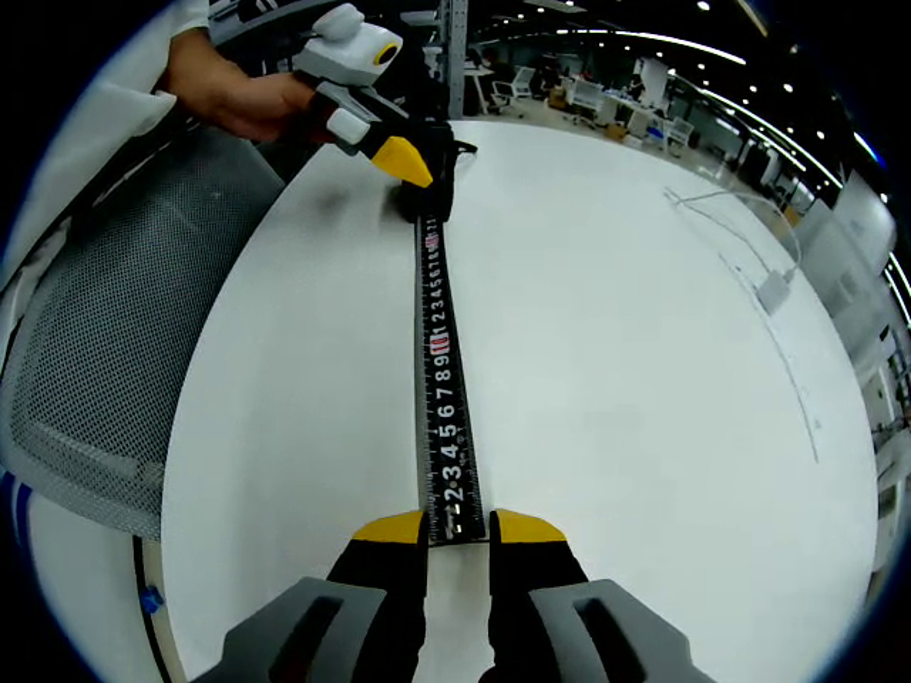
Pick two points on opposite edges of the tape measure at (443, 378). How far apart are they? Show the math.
Real span: about 2.5 cm
Opposite edges: (417, 383), (463, 376)
Span in pixels = sqrt((463 - 417)^2 + (383 - 376)^2) = 47 px
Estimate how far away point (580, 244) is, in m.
0.225
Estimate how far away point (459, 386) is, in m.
0.157
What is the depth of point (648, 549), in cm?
11.4
